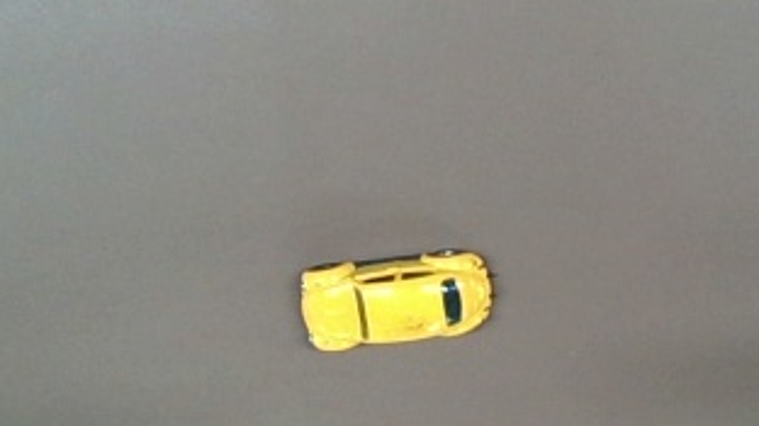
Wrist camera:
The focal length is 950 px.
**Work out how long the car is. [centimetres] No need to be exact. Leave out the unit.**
11

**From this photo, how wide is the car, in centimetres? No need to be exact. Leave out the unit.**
4

